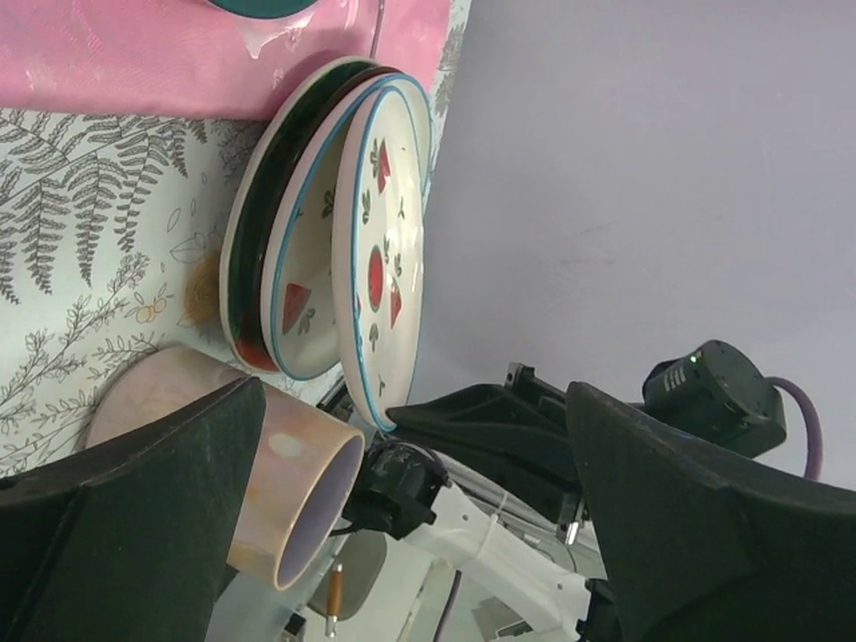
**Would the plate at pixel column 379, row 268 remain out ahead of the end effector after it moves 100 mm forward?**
yes

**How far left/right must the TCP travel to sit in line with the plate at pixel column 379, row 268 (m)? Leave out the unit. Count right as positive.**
-0.024

